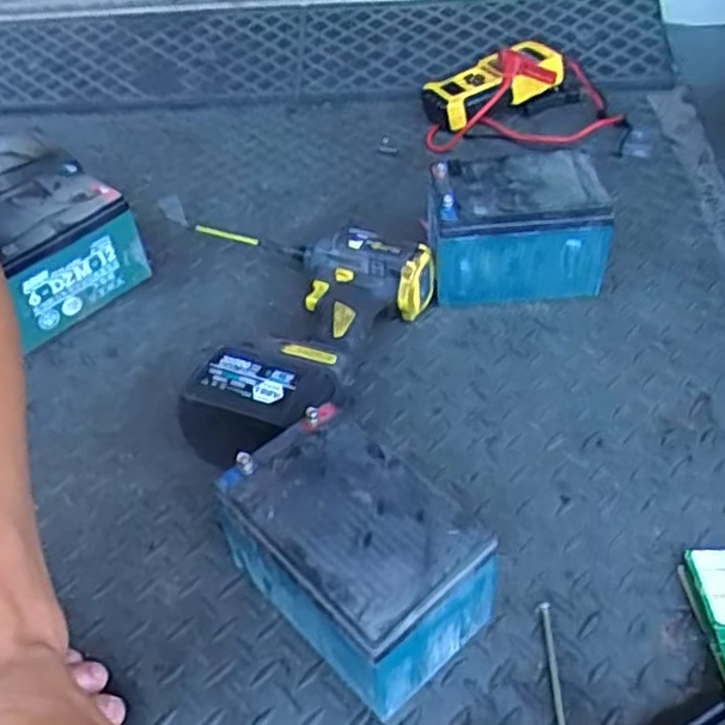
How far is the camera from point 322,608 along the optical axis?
43.4 centimetres

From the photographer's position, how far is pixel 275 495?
1.553ft

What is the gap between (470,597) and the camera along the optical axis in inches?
17.95

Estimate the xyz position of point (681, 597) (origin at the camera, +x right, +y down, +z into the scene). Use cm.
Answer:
(20.8, 15.4, 50.3)

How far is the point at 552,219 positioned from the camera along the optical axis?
0.64 m

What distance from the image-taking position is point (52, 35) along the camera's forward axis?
1.00 metres

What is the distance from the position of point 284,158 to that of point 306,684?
1.991ft

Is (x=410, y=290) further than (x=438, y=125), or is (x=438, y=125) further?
(x=438, y=125)

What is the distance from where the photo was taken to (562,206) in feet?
2.09

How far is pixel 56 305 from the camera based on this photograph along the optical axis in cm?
70.9

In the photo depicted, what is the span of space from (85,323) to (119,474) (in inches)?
7.28

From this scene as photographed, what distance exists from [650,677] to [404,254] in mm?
379

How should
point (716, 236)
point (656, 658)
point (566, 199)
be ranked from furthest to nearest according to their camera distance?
point (716, 236)
point (566, 199)
point (656, 658)

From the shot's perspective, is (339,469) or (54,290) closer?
(339,469)

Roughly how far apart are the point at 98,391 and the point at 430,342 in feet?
0.98

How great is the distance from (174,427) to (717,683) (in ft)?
1.42

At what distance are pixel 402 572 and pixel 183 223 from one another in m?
0.54

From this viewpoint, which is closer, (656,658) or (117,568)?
(656,658)

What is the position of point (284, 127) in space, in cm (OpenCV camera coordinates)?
(-9.4, -28.1, 92.2)

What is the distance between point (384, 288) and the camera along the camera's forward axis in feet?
2.22

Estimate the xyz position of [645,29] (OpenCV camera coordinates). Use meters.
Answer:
(0.316, -0.372, 0.859)

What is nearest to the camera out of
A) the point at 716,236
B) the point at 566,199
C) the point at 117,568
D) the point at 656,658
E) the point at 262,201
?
the point at 656,658

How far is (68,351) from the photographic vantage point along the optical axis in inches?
28.04
